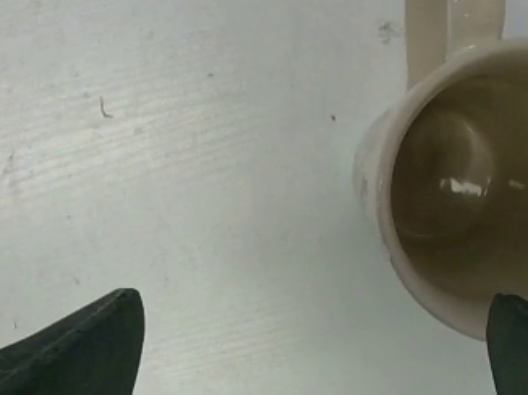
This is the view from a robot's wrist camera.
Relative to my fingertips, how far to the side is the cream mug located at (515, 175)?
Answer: Right by 9.1 cm
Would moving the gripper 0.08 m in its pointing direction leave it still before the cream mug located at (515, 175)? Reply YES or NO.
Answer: YES
